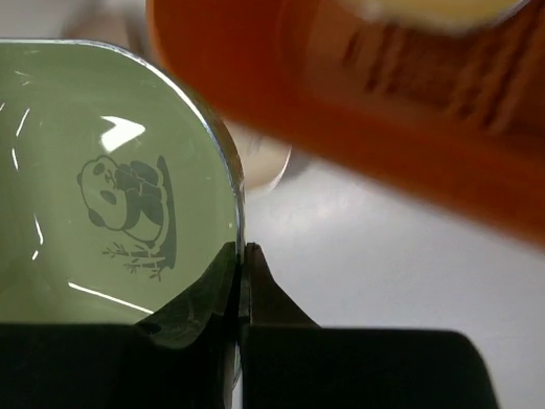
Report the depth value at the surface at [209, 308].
Maybe 0.086 meters.
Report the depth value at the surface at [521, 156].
Maybe 0.302 meters.
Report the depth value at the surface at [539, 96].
Maybe 0.292 meters.
